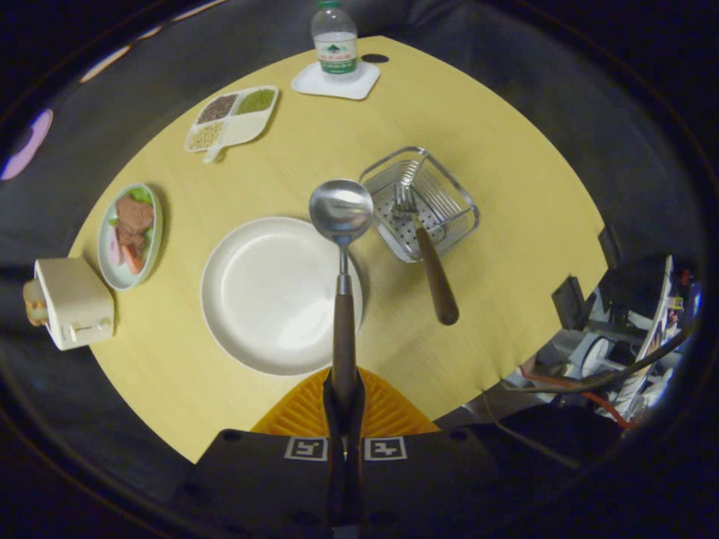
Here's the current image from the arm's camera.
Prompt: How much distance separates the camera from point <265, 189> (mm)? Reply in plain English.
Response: The distance between the lens and point <265, 189> is 302 millimetres.

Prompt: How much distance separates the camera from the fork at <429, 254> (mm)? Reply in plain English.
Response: The distance between the lens and the fork at <429, 254> is 180 millimetres.

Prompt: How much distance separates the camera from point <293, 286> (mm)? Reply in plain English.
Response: The distance between the lens and point <293, 286> is 284 millimetres.

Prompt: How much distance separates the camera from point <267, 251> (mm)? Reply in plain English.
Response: The distance between the lens and point <267, 251> is 283 millimetres.

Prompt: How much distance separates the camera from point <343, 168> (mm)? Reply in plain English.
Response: The distance between the lens and point <343, 168> is 303 millimetres.

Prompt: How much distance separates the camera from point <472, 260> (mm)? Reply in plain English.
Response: The distance between the lens and point <472, 260> is 291 millimetres.

